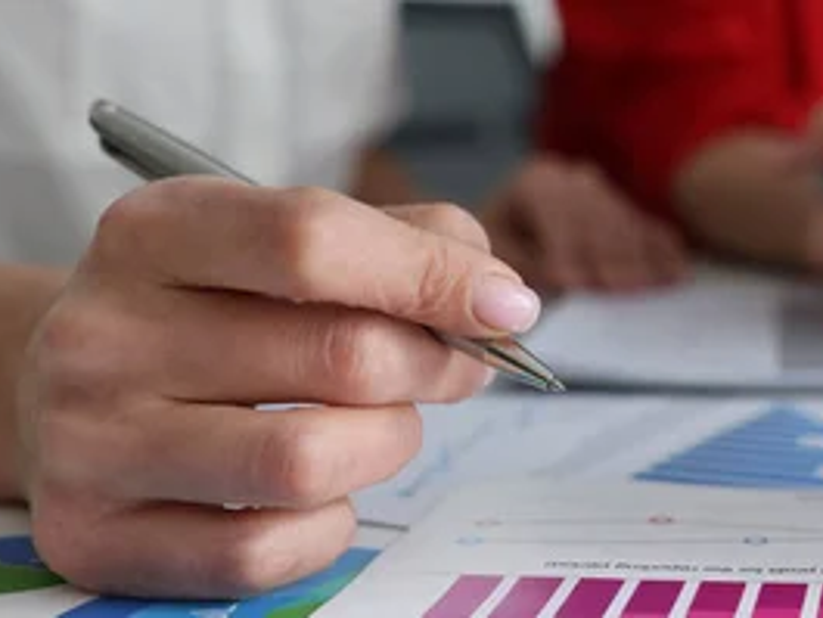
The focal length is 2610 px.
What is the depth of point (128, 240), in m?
0.507
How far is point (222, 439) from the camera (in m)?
0.504
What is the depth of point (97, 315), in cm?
50.7
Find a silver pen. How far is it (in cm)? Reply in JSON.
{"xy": [184, 163], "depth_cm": 54.6}
